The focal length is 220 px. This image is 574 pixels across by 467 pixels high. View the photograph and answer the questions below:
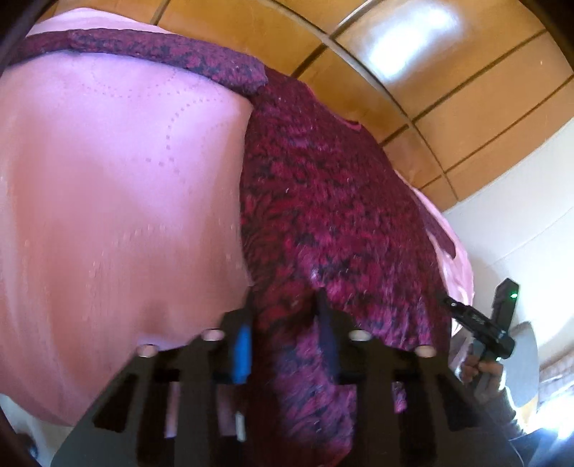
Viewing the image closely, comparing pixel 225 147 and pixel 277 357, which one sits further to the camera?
pixel 225 147

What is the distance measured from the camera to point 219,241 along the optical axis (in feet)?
0.43

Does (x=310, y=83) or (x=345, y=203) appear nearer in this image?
(x=345, y=203)

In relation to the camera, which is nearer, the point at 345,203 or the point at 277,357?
the point at 277,357

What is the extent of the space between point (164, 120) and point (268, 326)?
171mm

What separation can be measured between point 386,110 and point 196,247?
718mm

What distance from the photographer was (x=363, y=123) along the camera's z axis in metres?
0.61

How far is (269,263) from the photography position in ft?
0.44

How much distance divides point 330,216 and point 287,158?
64 mm

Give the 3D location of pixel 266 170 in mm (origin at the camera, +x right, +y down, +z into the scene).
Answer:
(-15, -54, 166)

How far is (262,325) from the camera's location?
0.365 ft

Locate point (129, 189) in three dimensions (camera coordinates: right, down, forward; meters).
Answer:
(-0.092, -0.029, 0.104)

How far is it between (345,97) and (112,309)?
692 mm

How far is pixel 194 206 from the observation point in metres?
0.13

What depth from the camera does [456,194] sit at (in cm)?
97.3

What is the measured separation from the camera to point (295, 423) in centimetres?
8.6

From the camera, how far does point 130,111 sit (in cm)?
12.0
